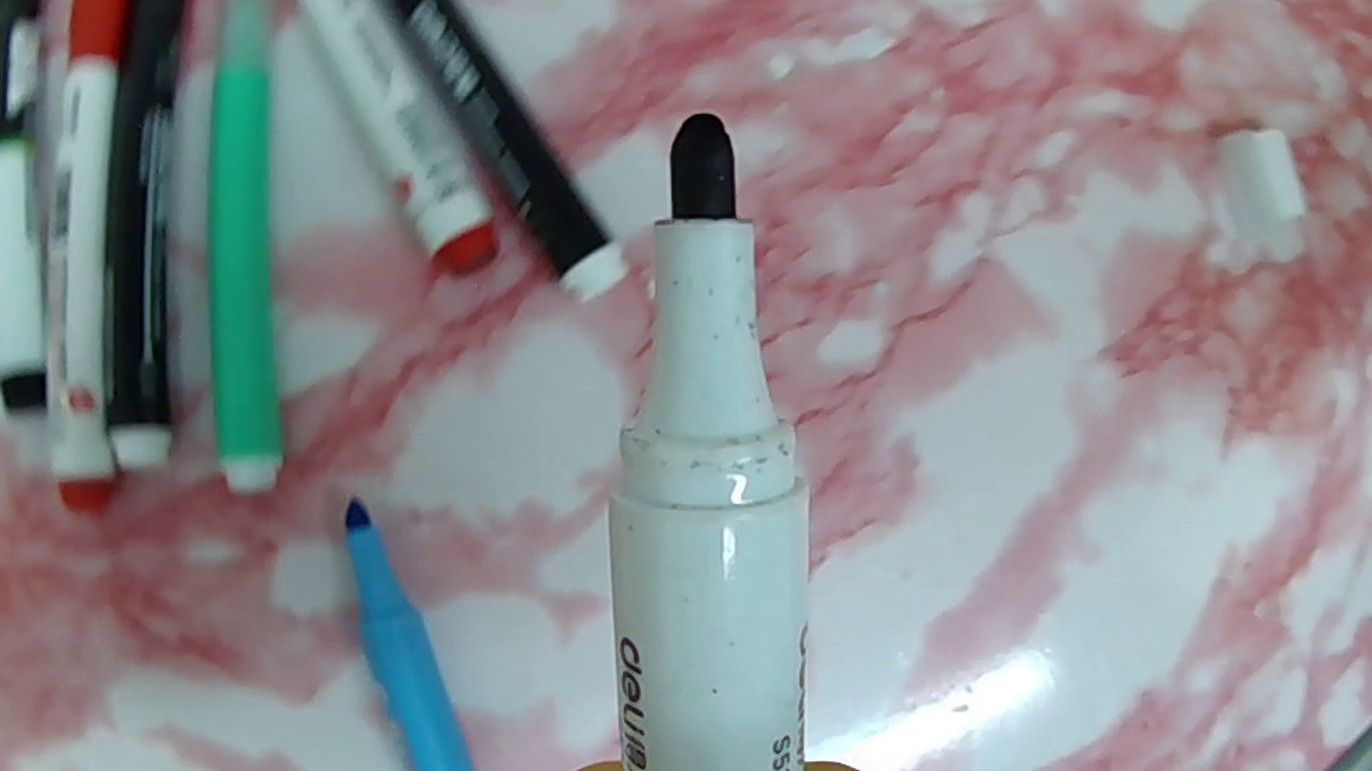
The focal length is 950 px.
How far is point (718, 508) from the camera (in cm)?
6.2
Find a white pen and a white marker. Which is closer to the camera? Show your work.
White pen: at (81, 457), depth ~ 16.9 cm
White marker: at (713, 501), depth ~ 6.2 cm
Compare the depths: 6.2 < 16.9
Closer: white marker
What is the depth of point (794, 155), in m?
0.238
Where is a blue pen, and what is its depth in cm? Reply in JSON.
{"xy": [397, 645], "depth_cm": 18.4}
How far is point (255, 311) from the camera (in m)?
0.189
